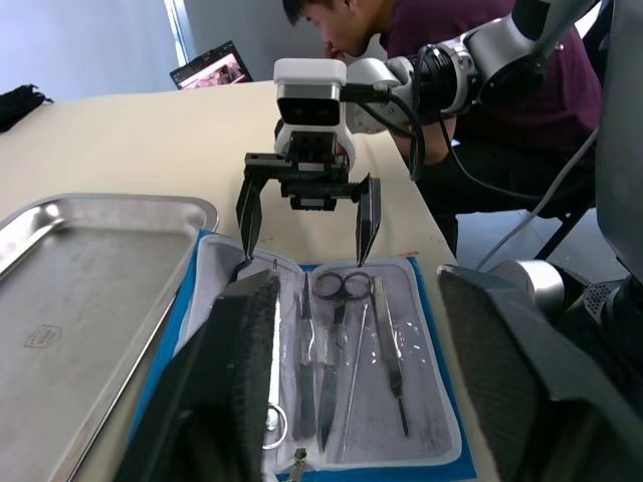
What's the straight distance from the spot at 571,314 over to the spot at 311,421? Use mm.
286 mm

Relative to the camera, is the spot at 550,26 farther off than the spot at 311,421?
Yes

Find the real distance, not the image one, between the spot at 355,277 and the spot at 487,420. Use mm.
238 mm

